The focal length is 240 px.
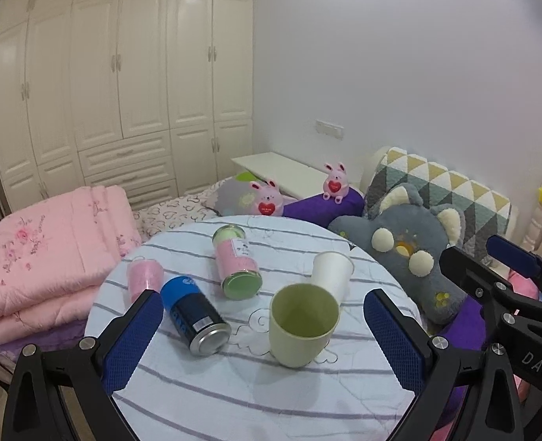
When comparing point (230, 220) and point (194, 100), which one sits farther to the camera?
point (194, 100)

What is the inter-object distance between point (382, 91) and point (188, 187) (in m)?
1.715

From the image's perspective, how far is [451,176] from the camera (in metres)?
0.801

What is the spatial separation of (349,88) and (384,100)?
0.254m

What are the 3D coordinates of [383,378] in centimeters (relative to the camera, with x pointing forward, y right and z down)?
(24.7, 15.2, 21.0)

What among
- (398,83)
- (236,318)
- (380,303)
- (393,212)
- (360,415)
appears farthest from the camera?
(398,83)

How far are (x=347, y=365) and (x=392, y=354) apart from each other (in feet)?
0.819

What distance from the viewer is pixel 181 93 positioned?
166.9 cm

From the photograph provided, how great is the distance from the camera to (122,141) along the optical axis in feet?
5.116

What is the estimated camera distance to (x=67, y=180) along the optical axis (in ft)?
4.529

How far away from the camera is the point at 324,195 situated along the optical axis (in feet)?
3.369

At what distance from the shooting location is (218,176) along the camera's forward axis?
7.224 feet

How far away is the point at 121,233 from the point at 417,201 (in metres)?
1.234

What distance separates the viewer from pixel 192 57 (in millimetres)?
1560

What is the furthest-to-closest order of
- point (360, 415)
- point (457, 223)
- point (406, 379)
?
point (457, 223), point (360, 415), point (406, 379)

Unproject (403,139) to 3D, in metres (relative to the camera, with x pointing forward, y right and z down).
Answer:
(1.048, 0.675, -0.409)

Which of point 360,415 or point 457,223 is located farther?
point 457,223

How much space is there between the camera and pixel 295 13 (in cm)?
126.3

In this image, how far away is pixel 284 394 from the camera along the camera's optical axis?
241 millimetres

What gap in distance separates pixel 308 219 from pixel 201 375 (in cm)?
72.8

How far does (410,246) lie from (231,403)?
77.7 centimetres

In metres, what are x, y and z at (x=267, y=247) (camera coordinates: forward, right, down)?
(0.504, -0.008, 0.055)

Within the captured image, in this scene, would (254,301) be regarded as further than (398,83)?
No
